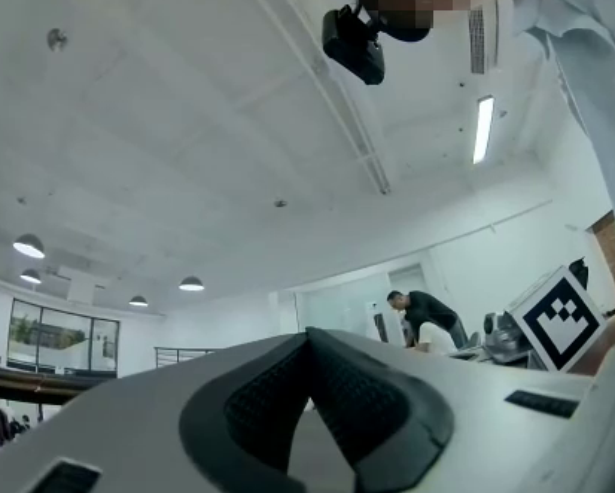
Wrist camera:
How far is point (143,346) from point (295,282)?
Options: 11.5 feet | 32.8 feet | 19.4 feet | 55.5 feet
19.4 feet
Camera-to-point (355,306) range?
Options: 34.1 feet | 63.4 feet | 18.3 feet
18.3 feet
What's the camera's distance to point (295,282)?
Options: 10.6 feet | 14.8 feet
14.8 feet
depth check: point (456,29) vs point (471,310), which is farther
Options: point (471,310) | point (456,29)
point (471,310)
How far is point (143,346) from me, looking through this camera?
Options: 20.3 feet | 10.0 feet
20.3 feet
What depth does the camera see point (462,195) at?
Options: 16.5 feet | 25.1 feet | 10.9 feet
10.9 feet
